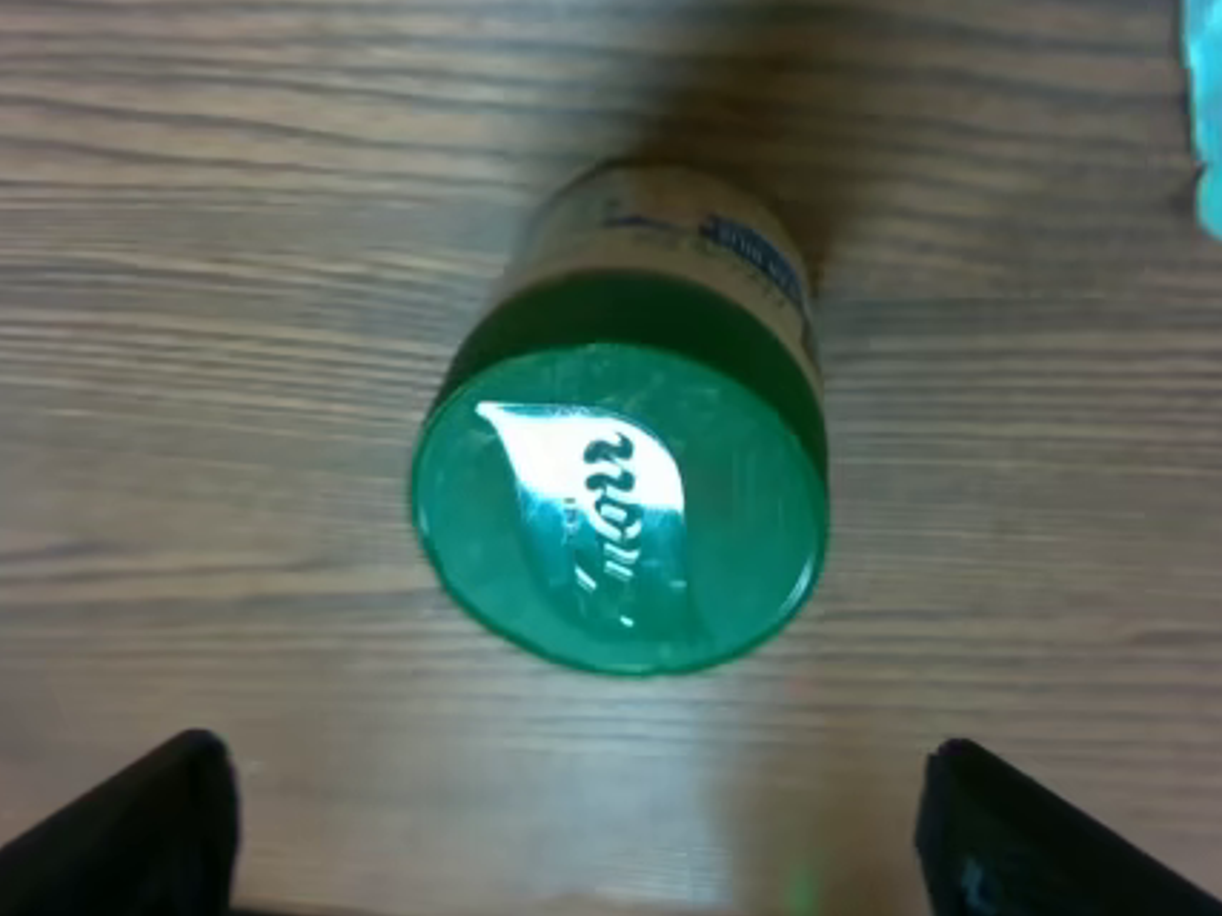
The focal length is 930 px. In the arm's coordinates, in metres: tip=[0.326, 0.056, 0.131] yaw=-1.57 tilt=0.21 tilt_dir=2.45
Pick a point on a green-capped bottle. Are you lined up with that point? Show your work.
Green-capped bottle: at (616, 473)
Spot straight below the gripper: (635, 487)
Offset right in the image ≈ -0.003 m
Offset up in the image ≈ 0.002 m
Image right, in the arm's axes = (cos(yaw), sin(yaw)) = (cos(-1.57), sin(-1.57)) = (0.001, -1.000)
Image up, in the arm's axes = (-sin(yaw), cos(yaw)) = (1.000, 0.001)
Move = offset right · image right + offset up · image up = -0.003 · (0.001, -1.000) + 0.002 · (1.000, 0.001) = (0.002, 0.003) m
New position = tip + move = (0.326, 0.056) + (0.002, 0.003) = (0.328, 0.059) m
Distance to move = √(0.002² + 0.003²) = 0.004 m
Lined up (within 0.02 m)? 0.004 < 0.02, so yes
